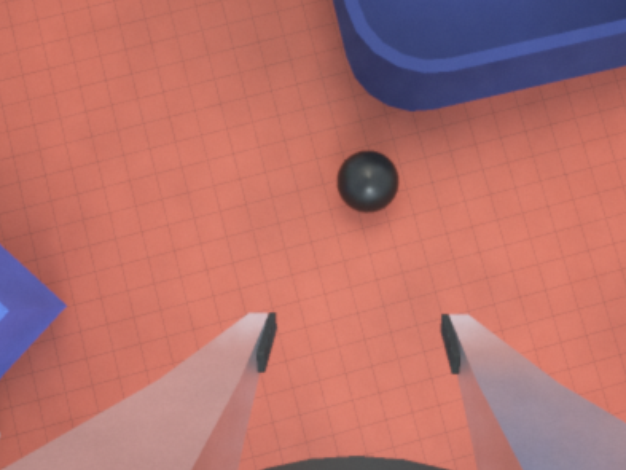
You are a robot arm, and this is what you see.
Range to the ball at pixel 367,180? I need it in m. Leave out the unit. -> 0.234
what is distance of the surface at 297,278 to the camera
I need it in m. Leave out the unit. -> 0.259
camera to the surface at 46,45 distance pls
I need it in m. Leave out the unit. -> 0.273
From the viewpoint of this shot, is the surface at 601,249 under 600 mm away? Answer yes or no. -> Yes.
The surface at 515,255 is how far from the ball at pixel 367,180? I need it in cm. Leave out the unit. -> 7.6
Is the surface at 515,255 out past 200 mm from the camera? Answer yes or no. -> Yes.
